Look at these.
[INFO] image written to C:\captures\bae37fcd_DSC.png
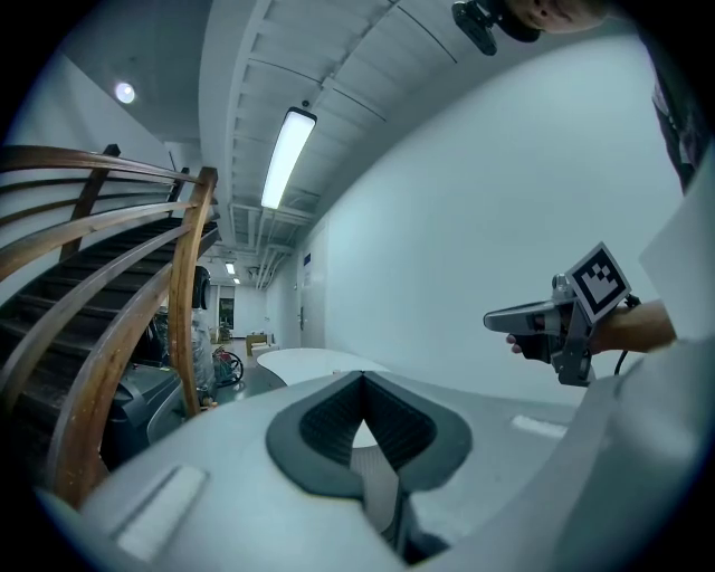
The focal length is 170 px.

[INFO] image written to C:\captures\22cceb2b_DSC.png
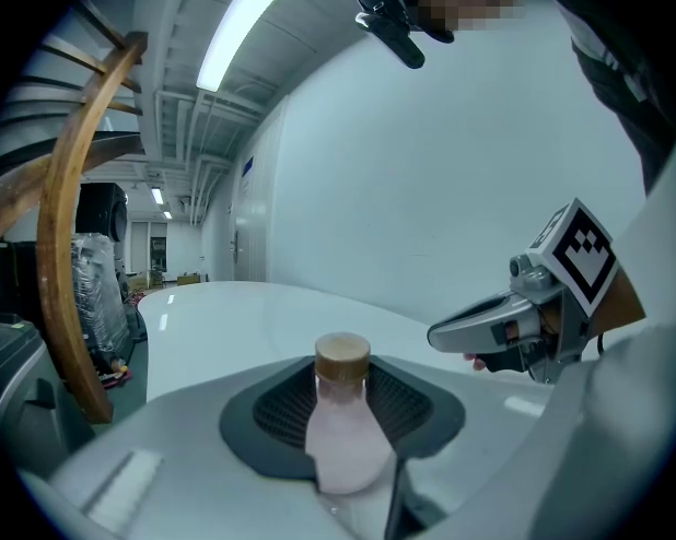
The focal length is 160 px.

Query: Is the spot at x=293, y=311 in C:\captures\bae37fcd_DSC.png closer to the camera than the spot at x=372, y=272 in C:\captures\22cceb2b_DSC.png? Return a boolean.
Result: false
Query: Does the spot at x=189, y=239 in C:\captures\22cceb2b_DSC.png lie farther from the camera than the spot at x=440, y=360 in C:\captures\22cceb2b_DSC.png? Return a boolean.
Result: true
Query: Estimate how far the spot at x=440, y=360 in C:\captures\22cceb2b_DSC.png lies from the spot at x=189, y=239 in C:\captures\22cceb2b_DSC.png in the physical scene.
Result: 500.0 cm
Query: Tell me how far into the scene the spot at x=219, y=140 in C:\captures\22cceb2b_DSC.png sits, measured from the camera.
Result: 154.1 cm
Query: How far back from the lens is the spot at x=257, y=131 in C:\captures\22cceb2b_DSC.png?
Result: 121.6 cm
